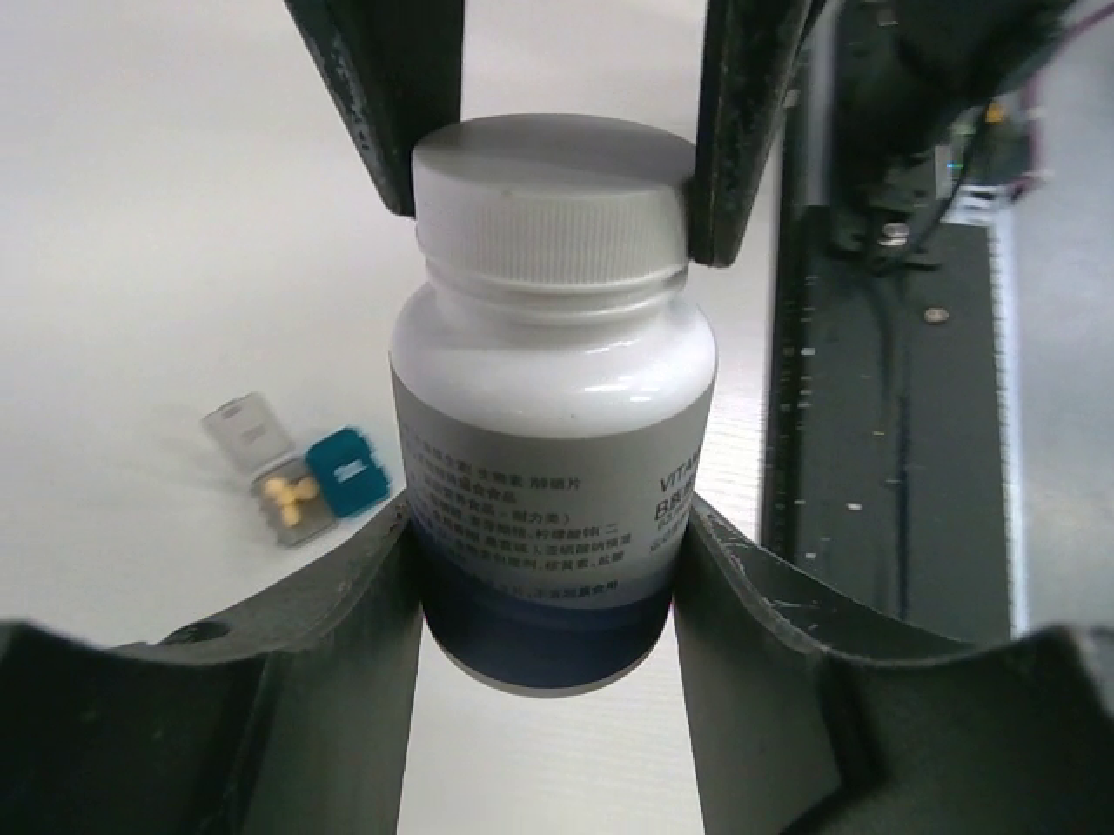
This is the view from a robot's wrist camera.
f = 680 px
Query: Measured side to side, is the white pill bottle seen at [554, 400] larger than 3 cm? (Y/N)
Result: Y
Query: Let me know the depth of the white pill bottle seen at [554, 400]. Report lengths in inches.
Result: The z-distance from the camera to the white pill bottle seen at [554, 400] is 3.5 in.
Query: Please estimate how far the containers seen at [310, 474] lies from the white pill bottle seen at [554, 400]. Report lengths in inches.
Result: The segment joining the containers seen at [310, 474] and the white pill bottle seen at [554, 400] has a length of 10.9 in.
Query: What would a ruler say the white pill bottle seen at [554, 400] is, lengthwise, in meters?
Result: The object referred to as the white pill bottle seen at [554, 400] is roughly 0.096 m long.
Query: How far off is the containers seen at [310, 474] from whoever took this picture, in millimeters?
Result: Seen from the camera, the containers seen at [310, 474] lies at a depth of 334 mm.
